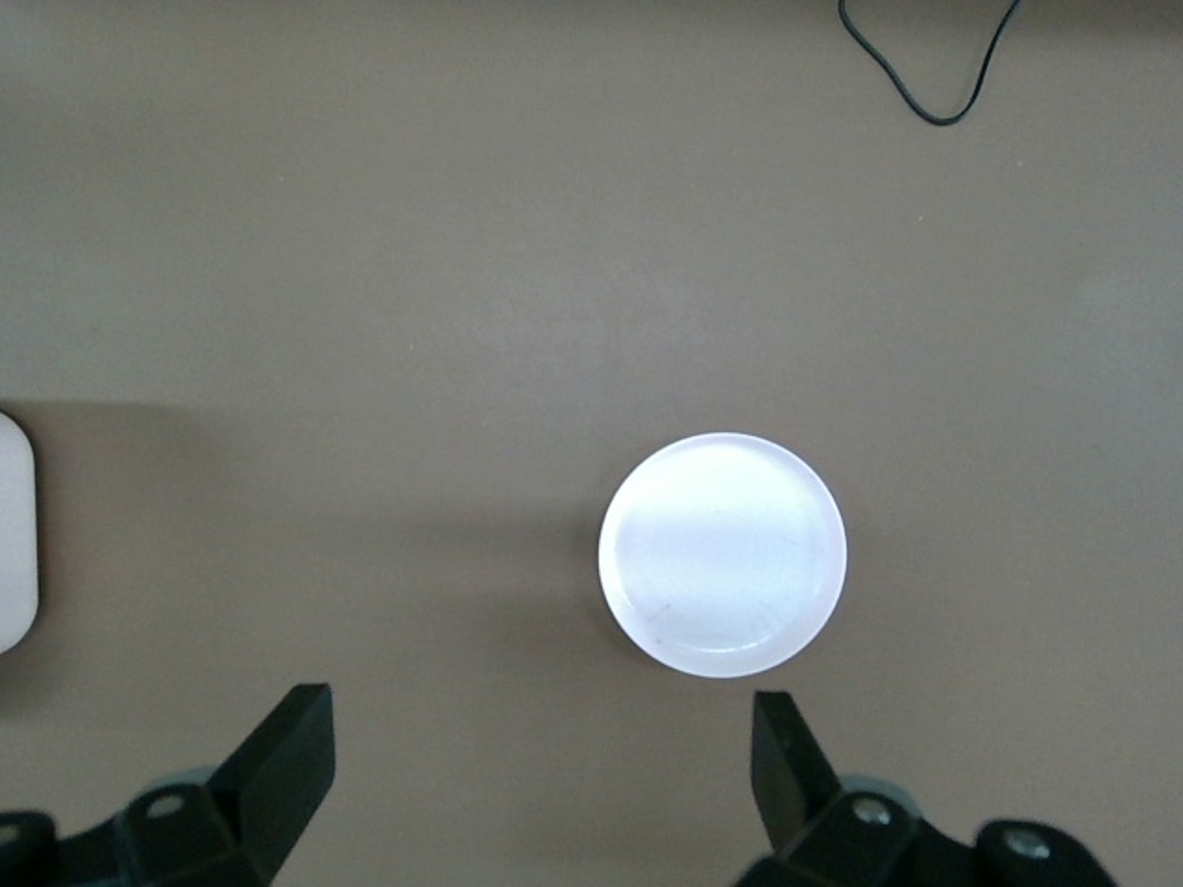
Question: Am I right that the white plate located at [721, 536] is wider than 270 mm? Answer yes or no.
Answer: no

